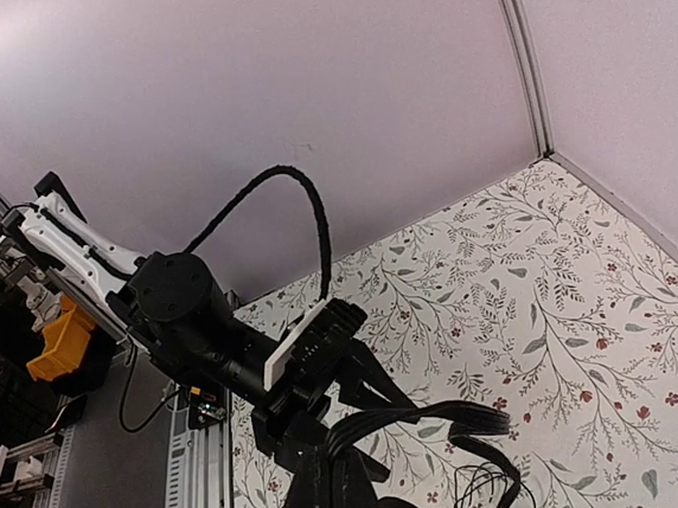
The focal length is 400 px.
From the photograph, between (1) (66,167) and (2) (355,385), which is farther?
(1) (66,167)

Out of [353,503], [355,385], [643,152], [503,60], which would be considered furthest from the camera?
[503,60]

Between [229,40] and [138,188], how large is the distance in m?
0.315

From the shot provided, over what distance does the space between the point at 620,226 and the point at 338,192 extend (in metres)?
0.502

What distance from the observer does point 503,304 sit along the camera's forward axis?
534 millimetres

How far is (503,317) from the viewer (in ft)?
1.706

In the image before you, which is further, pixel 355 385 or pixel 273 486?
pixel 273 486

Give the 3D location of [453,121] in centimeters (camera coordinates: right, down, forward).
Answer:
(21.5, -24.8, 70.9)

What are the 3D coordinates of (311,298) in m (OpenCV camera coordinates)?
(-0.050, 0.080, 0.719)

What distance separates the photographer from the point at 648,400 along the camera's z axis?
0.342 m

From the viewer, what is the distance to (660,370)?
0.356 meters

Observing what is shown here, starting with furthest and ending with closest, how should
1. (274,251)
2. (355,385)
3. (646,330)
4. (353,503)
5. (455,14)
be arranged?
(274,251) > (455,14) > (646,330) > (355,385) > (353,503)

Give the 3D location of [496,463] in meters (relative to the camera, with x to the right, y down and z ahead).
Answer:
(0.176, 0.231, 0.384)

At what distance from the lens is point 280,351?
27.5cm

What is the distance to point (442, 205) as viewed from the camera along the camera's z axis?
81.4 centimetres

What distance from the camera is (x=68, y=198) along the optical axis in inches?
15.67

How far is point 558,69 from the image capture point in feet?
1.865

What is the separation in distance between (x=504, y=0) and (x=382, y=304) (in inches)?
22.49

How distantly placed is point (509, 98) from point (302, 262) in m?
0.533

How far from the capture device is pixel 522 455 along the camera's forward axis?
37.7cm

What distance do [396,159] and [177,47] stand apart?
17.16 inches

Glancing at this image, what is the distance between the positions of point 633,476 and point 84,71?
932mm
